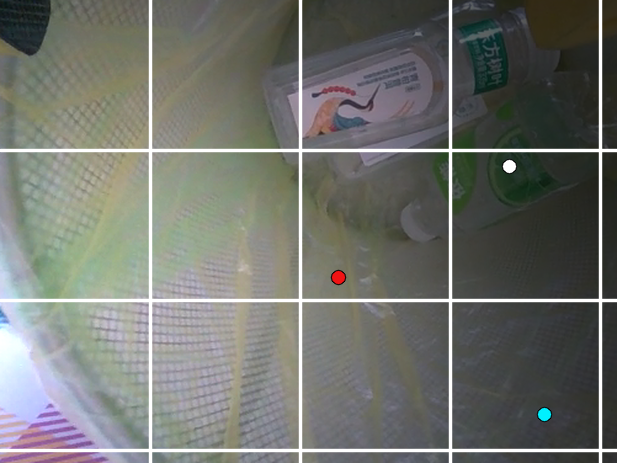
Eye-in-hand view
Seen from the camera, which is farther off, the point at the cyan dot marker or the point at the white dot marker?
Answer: The point at the white dot marker
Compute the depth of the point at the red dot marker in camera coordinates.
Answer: 305 millimeters
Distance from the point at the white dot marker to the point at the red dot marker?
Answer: 119 millimeters
